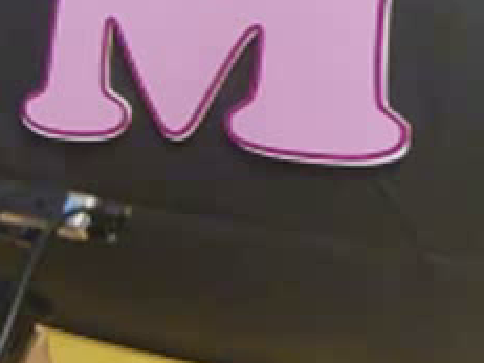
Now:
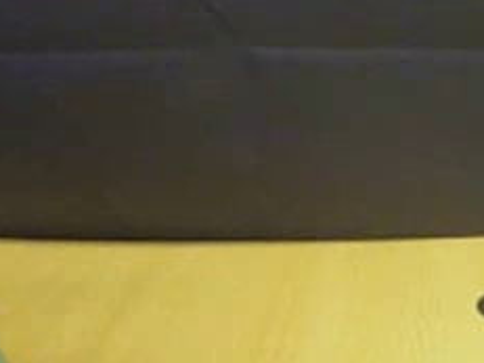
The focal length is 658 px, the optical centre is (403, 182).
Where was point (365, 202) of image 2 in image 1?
out of view
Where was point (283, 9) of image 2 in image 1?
[463, 217]
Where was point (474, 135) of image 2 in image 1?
out of view
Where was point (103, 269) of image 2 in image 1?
out of view
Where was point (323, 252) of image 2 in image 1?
out of view
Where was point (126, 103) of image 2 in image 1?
[307, 271]
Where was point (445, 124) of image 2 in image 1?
out of view
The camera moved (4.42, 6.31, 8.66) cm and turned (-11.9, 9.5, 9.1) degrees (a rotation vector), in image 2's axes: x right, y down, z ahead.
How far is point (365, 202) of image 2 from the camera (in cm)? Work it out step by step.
Same point in image 1: out of view, so can't triangulate
Depth: about 57.4 cm
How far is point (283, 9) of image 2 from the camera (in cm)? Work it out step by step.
Same point in image 1: (463, 217)
Lens distortion: too large to triangulate
Depth: about 47.5 cm
